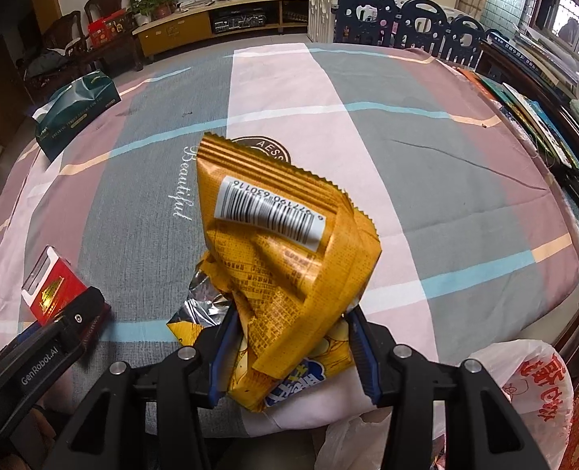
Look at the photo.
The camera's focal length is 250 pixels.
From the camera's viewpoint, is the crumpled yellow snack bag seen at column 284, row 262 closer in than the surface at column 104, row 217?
yes

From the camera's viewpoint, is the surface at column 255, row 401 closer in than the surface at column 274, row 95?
yes

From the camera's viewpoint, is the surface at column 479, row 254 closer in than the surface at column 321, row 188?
no

